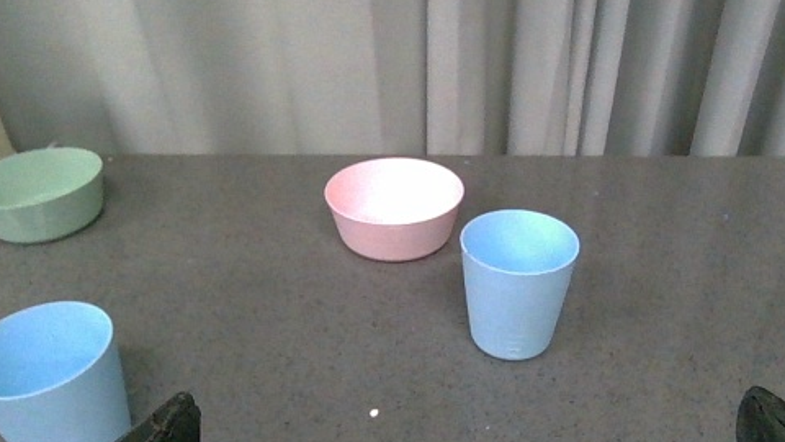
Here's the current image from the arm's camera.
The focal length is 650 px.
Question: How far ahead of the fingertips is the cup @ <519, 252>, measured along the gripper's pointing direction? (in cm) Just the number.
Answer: 32.8

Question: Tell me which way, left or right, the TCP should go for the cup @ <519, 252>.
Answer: right

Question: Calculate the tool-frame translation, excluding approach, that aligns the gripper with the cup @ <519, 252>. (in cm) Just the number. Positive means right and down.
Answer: (6.6, 15.6)

